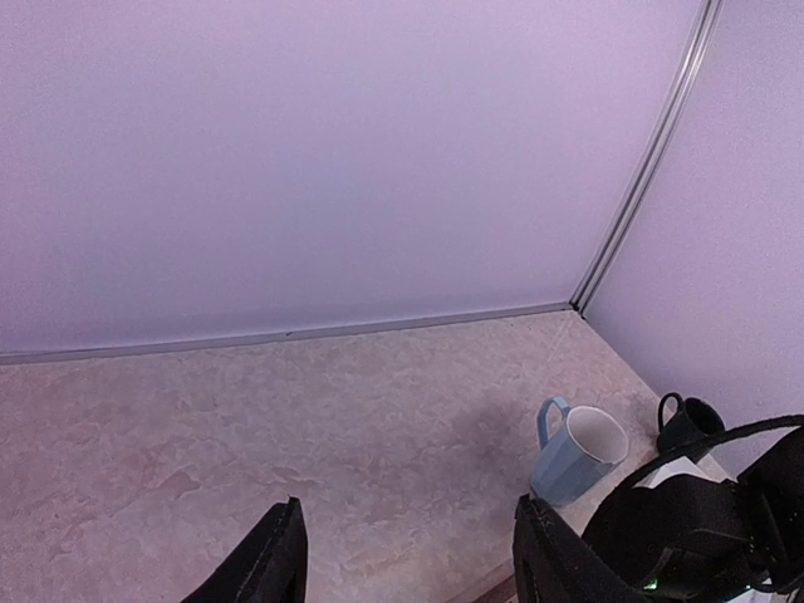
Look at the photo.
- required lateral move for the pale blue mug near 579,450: right
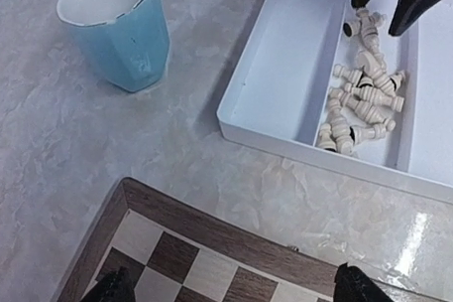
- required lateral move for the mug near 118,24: left
